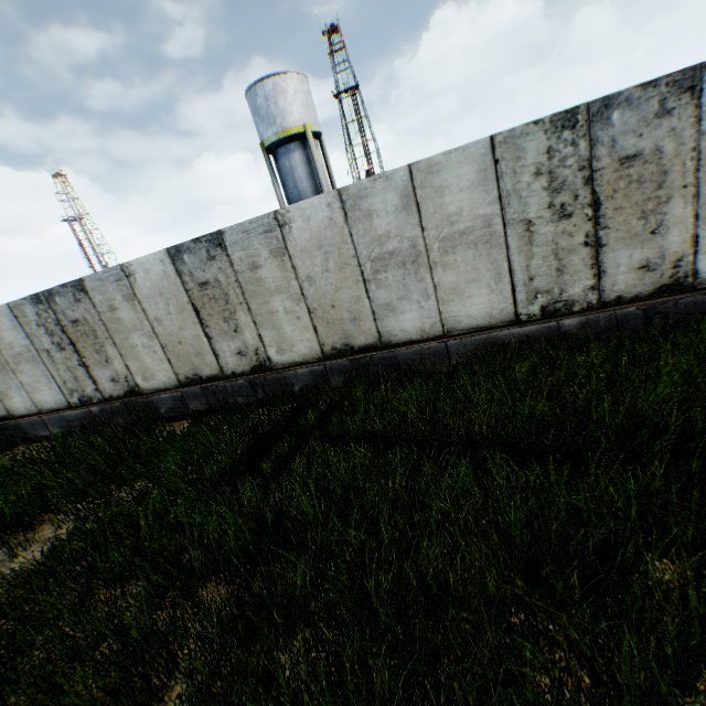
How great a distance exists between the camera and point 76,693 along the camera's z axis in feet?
9.44

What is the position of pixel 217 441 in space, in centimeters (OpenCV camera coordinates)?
(-242, 159, 633)

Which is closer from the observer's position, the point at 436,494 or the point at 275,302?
the point at 436,494

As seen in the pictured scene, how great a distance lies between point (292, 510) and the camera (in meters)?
3.83

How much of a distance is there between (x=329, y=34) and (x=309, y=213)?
254 feet

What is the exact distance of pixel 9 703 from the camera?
3.26 meters

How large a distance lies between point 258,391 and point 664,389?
6.78 metres

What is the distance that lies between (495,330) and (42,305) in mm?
10028

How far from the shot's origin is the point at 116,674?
3047mm

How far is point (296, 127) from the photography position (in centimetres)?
2164

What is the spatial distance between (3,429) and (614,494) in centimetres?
1454

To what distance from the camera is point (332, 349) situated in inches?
278

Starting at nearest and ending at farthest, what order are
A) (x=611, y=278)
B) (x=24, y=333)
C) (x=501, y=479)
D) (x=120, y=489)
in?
(x=501, y=479)
(x=611, y=278)
(x=120, y=489)
(x=24, y=333)

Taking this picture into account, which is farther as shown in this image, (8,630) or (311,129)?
(311,129)

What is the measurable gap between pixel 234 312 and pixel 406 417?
13.9 ft

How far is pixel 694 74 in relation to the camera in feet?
14.6

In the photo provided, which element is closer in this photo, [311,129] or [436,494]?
[436,494]

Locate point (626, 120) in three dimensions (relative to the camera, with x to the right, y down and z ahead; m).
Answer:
(3.69, -3.14, 4.77)

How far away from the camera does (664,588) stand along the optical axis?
96.4 inches

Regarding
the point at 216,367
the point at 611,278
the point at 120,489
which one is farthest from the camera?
the point at 216,367

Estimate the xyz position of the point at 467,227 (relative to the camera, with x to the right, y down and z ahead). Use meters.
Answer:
(1.84, -2.02, 5.69)

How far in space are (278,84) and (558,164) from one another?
71.5 feet

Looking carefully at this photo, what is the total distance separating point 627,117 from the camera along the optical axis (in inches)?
187
